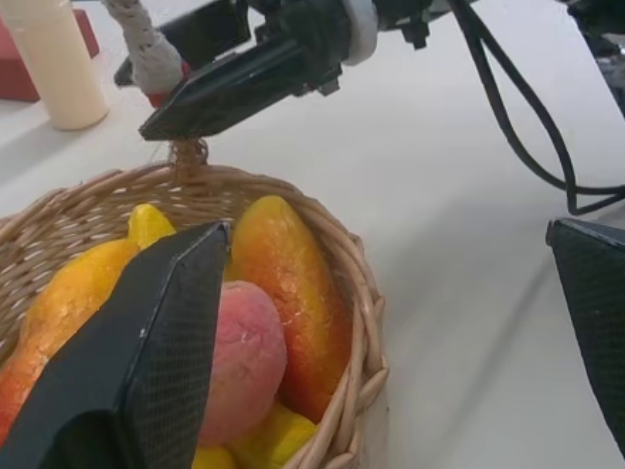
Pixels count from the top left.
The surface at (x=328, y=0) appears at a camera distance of 22.4 cm.
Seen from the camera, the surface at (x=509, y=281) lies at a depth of 33.7 cm.
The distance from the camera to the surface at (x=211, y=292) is 9.3 cm.
